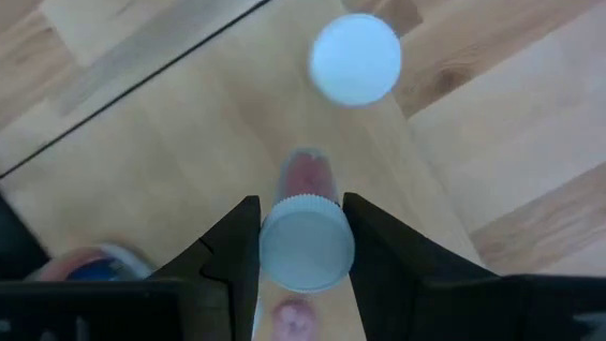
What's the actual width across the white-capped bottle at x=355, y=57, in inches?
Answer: Roughly 1.0 in
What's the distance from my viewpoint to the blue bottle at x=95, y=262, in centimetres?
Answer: Roughly 17.1 cm
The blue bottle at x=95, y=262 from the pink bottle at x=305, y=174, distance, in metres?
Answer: Roughly 0.120 m
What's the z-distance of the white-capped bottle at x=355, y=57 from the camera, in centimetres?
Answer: Roughly 10.1 cm
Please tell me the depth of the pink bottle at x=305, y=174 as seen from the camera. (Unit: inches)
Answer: Roughly 4.7 in
